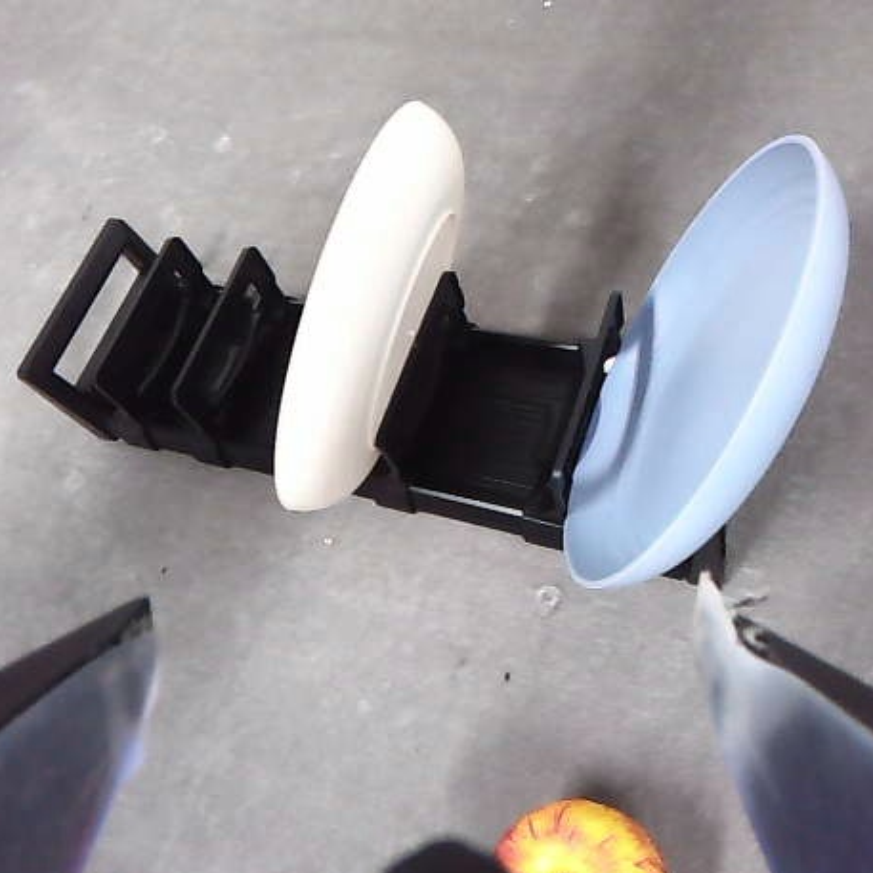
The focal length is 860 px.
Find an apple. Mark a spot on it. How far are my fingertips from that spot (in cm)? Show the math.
Where the fingertips would meet: pixel (432, 621), depth ≈ 13.4 cm
Apple: pixel (579, 862), depth ≈ 32.2 cm
Forward = object depth - fingertip depth = 32.2 - 13.4 = 18.8 cm
Right of the fingertips ≈ 5.5 cm
Down from the fingertips ≈ 12.6 cm
Distance = √(forward² + right² + down²) = √(18.8² + 5.5² + 12.6²) = 23.3 cm
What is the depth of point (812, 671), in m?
0.107
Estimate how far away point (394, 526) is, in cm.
47.6
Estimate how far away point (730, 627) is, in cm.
12.1
